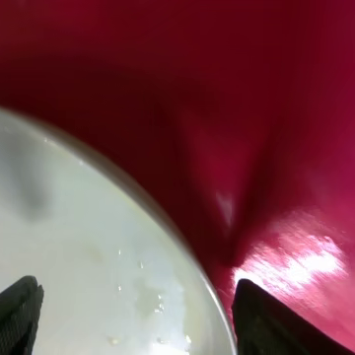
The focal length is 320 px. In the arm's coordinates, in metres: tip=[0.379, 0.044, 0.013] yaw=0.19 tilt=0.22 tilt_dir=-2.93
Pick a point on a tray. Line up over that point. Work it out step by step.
Tray: pixel (334, 117)
Where the gripper would land: (146, 252)
Offset right in the picture ≈ 0.049 m
Offset up in the picture ≈ 0.050 m
Picture right, in the arm's axes = (cos(yaw), sin(yaw)) = (cos(0.19), sin(0.19)) = (0.982, 0.189)
Picture up, in the arm's axes = (-sin(yaw), cos(yaw)) = (-0.189, 0.982)
Move = offset right × picture right + offset up × picture up = 0.049 × (0.982, 0.189) + 0.050 × (-0.189, 0.982) = (0.039, 0.058) m
Target = tip + move = (0.379, 0.044) + (0.039, 0.058) = (0.418, 0.102) m
Distance to move = √(0.039² + 0.058²) = 0.070 m
Lined up to begin with (within 0.02 m)? 0.070 ≥ 0.02, so no
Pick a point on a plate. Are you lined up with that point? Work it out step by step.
Plate: pixel (19, 197)
Where the gripper would land: (146, 252)
Offset right in the picture ≈ -0.048 m
Offset up in the picture ≈ 0.015 m
Picture right, in the arm's axes = (cos(yaw), sin(yaw)) = (cos(0.19), sin(0.19)) = (0.982, 0.189)
Picture up, in the arm's axes = (-sin(yaw), cos(yaw)) = (-0.189, 0.982)
Move = offset right × picture right + offset up × picture up = -0.048 × (0.982, 0.189) + 0.015 × (-0.189, 0.982) = (-0.050, 0.006) m
Target = tip + move = (0.379, 0.044) + (-0.050, 0.006) = (0.329, 0.050) m
Distance to move = √((-0.050)² + 0.006²) = 0.050 m
Lined up (within 0.02 m)? 0.050 ≥ 0.02, so no
